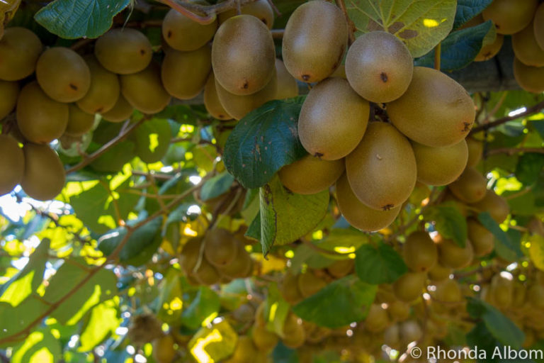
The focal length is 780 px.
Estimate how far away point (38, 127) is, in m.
0.733
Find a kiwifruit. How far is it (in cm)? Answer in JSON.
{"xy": [436, 107], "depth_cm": 53.8}
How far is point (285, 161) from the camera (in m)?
0.577
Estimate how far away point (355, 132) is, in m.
0.542
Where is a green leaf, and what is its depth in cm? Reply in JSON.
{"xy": [264, 142], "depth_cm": 58.9}
